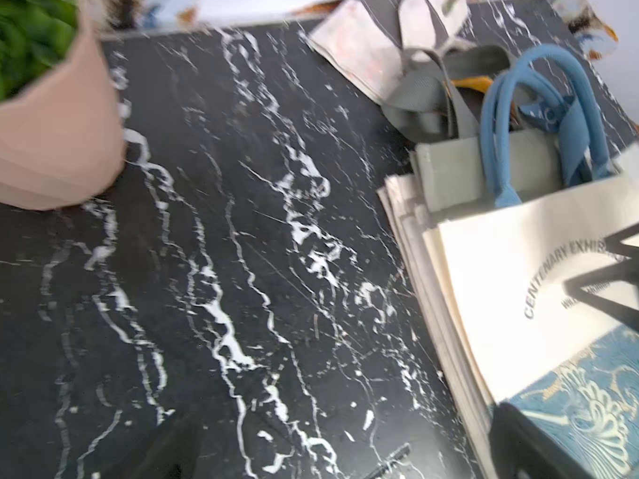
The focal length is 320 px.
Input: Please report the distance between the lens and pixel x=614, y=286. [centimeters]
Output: Around 25.5 cm
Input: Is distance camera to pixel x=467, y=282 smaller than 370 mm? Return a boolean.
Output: True
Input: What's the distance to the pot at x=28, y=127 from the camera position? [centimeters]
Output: Around 18.4 cm
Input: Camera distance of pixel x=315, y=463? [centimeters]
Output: Around 25.2 cm
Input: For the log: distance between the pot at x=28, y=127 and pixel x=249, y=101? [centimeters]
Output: Around 19.6 cm
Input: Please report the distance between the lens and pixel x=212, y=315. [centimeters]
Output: Around 27.1 cm
